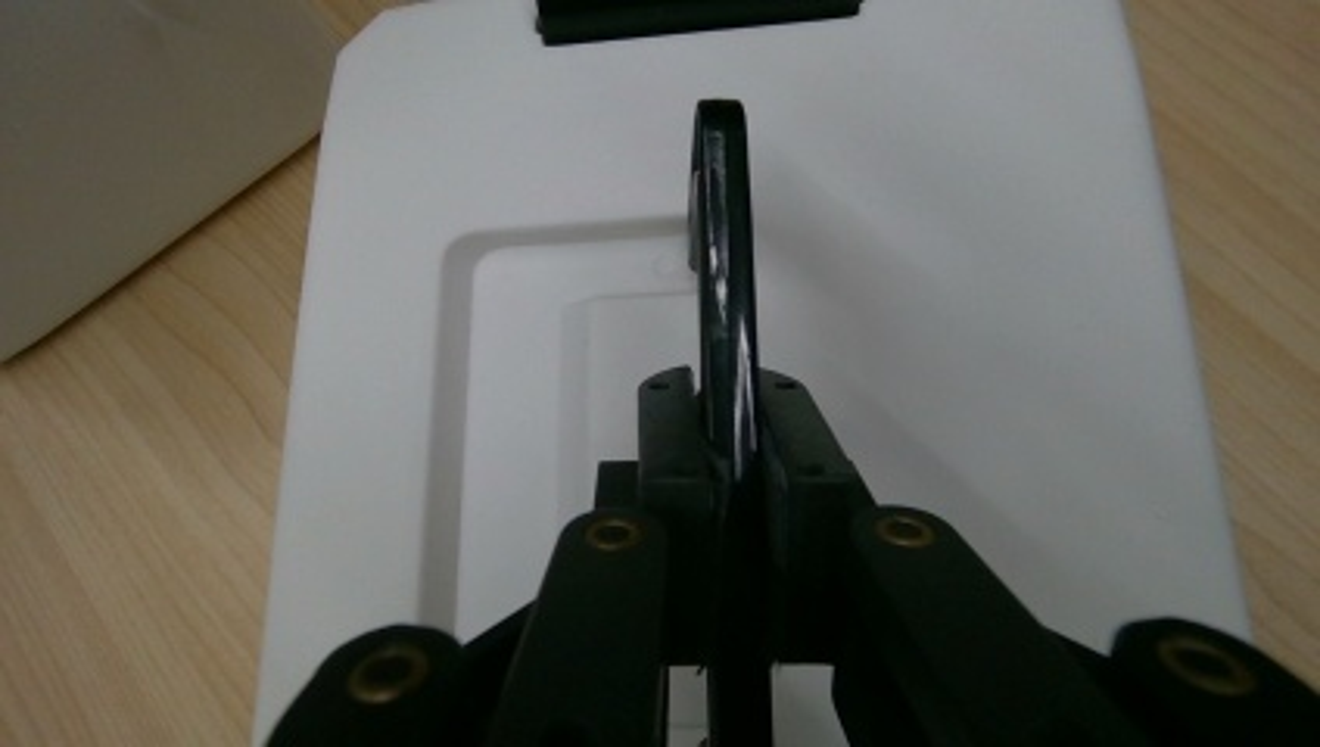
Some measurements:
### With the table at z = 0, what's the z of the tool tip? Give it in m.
roughly 0.076 m

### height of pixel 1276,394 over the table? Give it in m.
roughly 0.000 m

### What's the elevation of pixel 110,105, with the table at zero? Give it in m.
roughly 0.053 m

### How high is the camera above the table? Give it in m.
roughly 0.188 m

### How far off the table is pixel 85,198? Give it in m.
roughly 0.037 m

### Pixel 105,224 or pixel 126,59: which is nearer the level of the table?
pixel 105,224

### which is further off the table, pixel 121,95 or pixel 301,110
pixel 121,95

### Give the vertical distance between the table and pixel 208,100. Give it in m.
roughly 0.038 m

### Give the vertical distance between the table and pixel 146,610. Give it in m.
roughly 0.000 m

